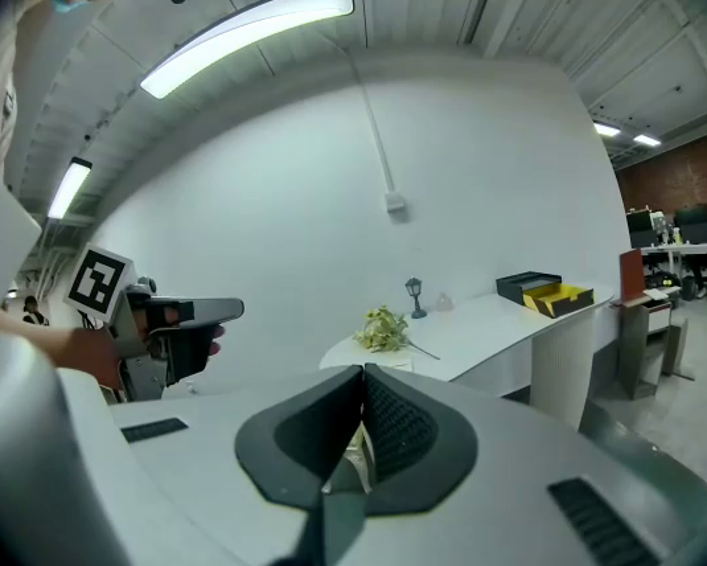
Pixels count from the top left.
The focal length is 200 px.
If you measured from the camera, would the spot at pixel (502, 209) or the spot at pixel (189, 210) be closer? That's the spot at pixel (502, 209).
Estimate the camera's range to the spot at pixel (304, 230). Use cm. Roughly 105.5 cm.
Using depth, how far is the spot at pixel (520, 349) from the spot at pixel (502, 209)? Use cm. 83.7 cm or so.
